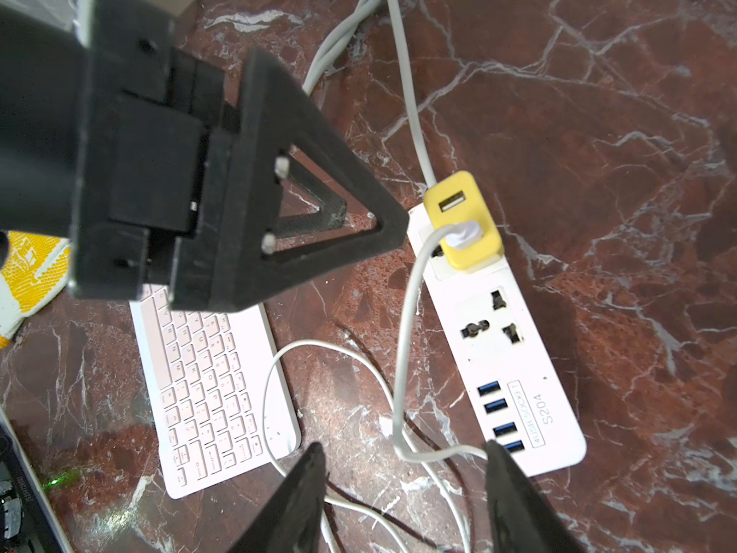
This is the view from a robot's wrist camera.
Operator: how far ahead of the gripper tips is the power strip at pixel (507, 344) along its axis
In centimeters, please. Format: JSON
Robot: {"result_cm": 8.0}
Operator: My fingers vs the power strip at pixel (507, 344): how far apart, left to right? In centimeters, please. Format: JSON Use signs: + is right.
Robot: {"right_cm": 5.8}
